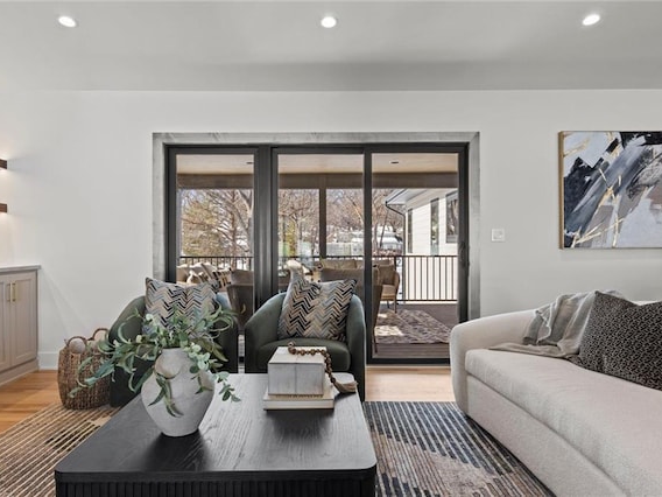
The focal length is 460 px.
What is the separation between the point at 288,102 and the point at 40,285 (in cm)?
273

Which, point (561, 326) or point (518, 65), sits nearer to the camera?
point (561, 326)

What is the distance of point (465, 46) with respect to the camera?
11.1 feet

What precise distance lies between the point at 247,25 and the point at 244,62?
0.50 metres

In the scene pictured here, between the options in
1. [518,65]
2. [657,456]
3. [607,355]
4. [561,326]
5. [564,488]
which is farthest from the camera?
[518,65]

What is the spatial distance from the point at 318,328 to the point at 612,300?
71.1 inches

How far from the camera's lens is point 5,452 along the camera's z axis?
2399mm

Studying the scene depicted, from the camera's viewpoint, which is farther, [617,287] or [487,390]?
[617,287]

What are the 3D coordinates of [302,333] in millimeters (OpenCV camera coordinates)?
(-206, 606, 3302)

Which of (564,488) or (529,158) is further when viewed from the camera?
(529,158)

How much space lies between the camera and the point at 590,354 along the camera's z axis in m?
2.33

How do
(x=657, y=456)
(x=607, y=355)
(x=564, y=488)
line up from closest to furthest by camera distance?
(x=657, y=456) < (x=564, y=488) < (x=607, y=355)

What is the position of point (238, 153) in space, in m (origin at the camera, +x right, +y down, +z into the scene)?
(-0.85, -0.87, 4.22)

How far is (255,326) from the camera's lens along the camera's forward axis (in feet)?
10.1

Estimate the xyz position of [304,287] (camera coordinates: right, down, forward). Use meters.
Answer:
(-0.20, 0.30, 3.52)

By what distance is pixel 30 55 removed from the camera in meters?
3.48

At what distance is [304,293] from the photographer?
11.4 ft

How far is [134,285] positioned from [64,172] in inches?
46.4

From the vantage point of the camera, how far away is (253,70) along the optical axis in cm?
372

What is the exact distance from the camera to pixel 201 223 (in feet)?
14.0

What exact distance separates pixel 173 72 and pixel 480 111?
2.66 meters

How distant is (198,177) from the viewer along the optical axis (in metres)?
4.27

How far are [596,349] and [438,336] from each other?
82.6 inches
